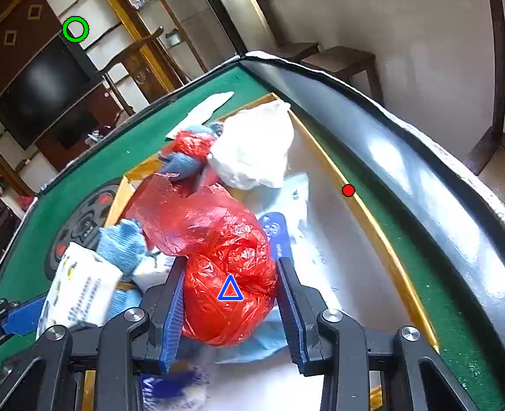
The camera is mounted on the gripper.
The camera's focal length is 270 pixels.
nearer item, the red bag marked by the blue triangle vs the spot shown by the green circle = The red bag marked by the blue triangle.
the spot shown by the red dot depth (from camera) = 18 centimetres.
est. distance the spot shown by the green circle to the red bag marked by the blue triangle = 301 centimetres.
